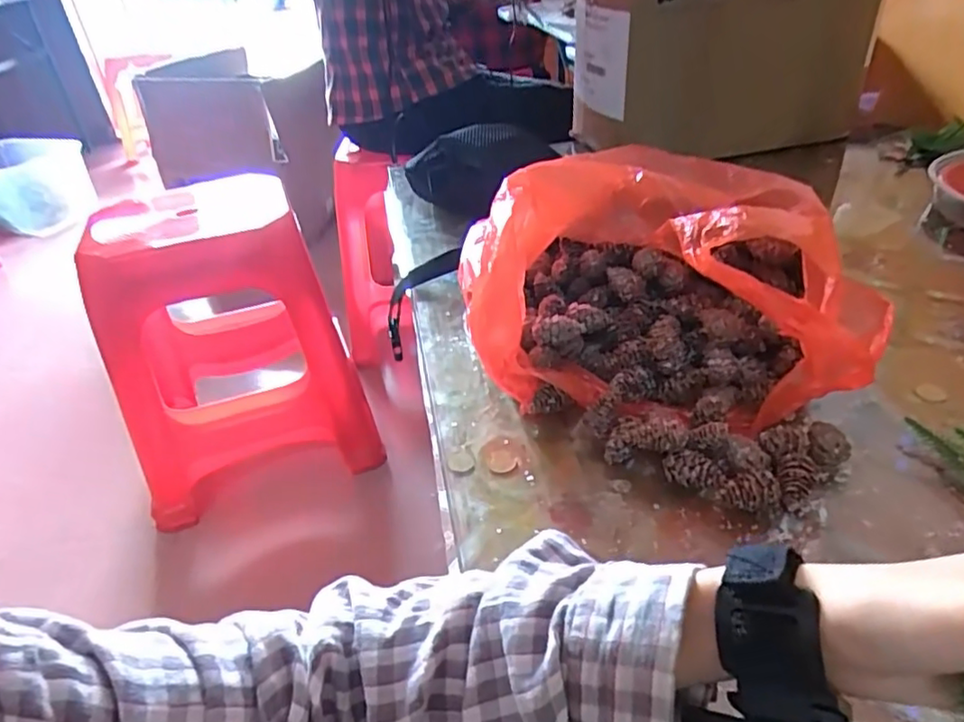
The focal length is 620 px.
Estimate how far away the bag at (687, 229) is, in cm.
49.4
